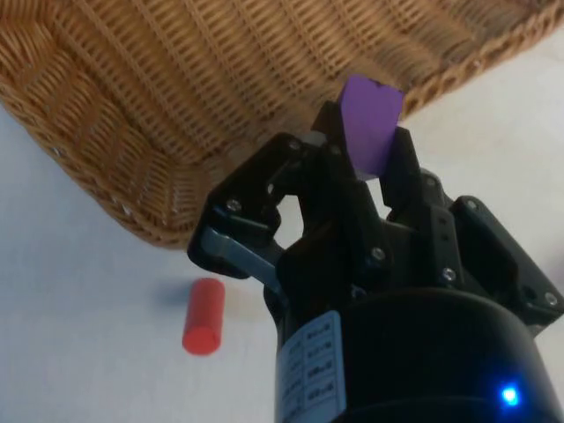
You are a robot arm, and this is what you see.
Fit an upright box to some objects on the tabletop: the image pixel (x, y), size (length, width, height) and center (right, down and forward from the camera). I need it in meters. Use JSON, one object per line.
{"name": "red cylinder", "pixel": [203, 330], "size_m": [0.028, 0.027, 0.060], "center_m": [-0.060, 0.079, 0.422]}

